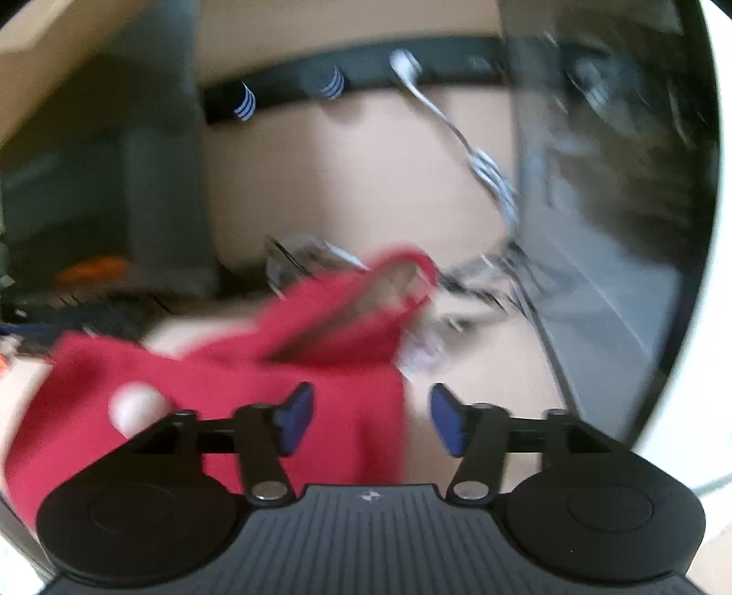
Please compare the spot at (136, 284) and the spot at (304, 154) and say which is nearer to the camera. The spot at (136, 284)
i need the depth for the spot at (190, 424)
No need to be exact. Spell it out. Eight centimetres
I want to know how far the spot at (462, 411) is from the spot at (138, 114). No need to be exact. Spell it out. Forty-two centimetres
